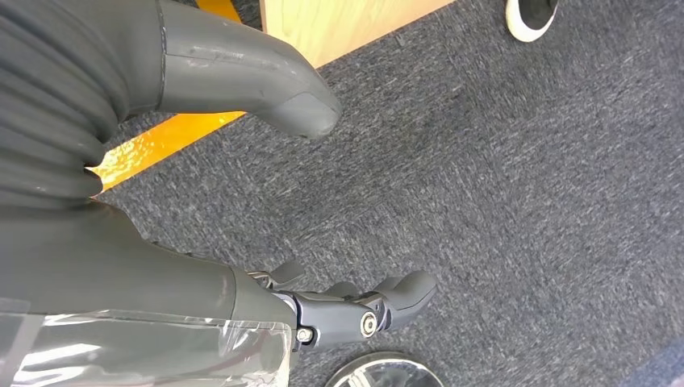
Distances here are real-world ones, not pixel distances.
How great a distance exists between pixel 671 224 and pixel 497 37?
0.68m

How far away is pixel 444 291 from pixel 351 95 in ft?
1.64

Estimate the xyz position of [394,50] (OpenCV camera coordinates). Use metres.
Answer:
(0.117, -0.324, 0.759)

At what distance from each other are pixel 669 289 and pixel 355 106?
0.96 m

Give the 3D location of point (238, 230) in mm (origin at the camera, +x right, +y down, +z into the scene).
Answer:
(-216, 69, 732)

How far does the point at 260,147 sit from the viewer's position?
72.8 centimetres

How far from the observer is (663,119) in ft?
2.90

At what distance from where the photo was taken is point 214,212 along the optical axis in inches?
28.40

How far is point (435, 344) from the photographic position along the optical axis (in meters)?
0.82

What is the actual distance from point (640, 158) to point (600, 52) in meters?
0.29

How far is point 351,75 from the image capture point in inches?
29.46

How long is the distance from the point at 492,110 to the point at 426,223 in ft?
1.01

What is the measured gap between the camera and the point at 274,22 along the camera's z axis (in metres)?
0.42

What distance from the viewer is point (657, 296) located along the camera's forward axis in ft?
2.99

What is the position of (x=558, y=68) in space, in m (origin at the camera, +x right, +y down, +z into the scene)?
(0.523, -0.310, 0.826)

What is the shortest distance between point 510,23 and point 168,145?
79.1 centimetres

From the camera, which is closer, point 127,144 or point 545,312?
point 127,144

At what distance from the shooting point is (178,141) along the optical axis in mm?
700

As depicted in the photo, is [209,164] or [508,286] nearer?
[209,164]

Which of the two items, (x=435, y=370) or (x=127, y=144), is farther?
(x=435, y=370)

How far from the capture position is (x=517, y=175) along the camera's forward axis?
82.6 cm
